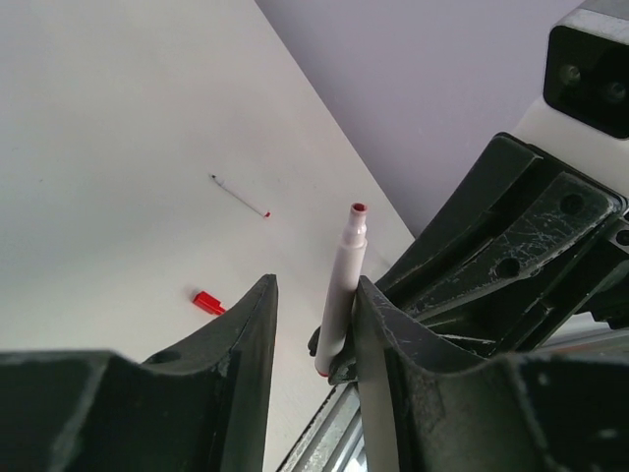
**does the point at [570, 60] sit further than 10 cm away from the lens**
yes

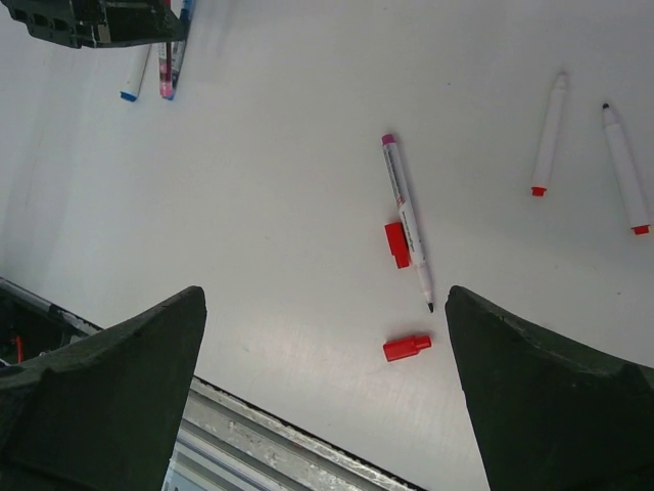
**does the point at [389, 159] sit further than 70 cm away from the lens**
no

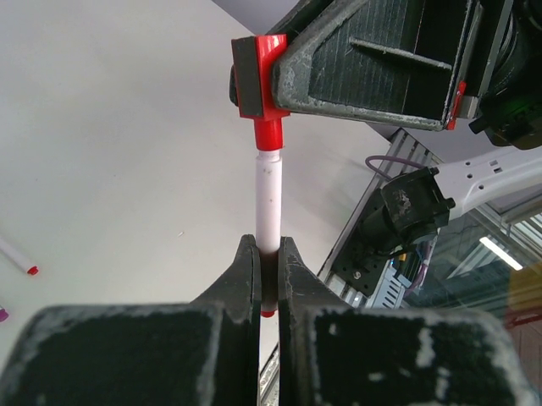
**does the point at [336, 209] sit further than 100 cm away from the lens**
no

